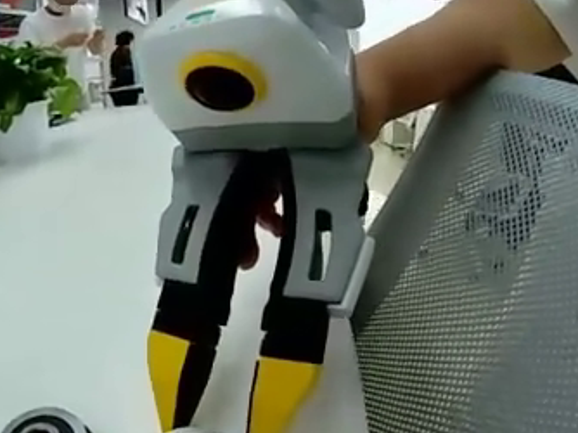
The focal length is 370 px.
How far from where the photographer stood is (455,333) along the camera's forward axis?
0.171 meters

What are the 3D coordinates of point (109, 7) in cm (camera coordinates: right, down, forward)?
(-253.9, -350.3, 467.0)

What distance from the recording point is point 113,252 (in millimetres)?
282

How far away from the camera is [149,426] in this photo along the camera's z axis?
0.134 metres

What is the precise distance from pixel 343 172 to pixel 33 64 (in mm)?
771

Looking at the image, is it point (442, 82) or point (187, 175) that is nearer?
point (187, 175)

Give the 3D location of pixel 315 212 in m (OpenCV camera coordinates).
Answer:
(0.010, -0.002, 0.140)

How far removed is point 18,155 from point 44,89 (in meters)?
0.159

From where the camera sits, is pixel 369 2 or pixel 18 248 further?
pixel 369 2

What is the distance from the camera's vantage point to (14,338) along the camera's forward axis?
16.9 centimetres

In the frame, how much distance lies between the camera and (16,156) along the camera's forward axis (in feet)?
2.077

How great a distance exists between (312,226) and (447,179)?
0.457 ft

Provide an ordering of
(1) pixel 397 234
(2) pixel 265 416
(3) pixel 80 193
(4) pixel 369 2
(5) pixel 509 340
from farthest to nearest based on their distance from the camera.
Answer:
(4) pixel 369 2 > (3) pixel 80 193 > (1) pixel 397 234 > (5) pixel 509 340 > (2) pixel 265 416

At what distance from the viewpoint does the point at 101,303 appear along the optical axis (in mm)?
213

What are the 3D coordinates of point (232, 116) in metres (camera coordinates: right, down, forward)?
(-0.019, -0.036, 0.128)

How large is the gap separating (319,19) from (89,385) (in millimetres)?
193

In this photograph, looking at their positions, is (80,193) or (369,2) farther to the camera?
(369,2)

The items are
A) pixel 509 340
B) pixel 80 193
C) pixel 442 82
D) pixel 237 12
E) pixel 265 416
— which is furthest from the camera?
pixel 80 193

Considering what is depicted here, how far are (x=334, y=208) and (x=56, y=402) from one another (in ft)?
0.519

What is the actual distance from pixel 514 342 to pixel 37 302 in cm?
28.9

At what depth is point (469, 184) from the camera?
8.36 inches

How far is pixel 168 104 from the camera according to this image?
4.83 inches

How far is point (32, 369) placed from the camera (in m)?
0.150
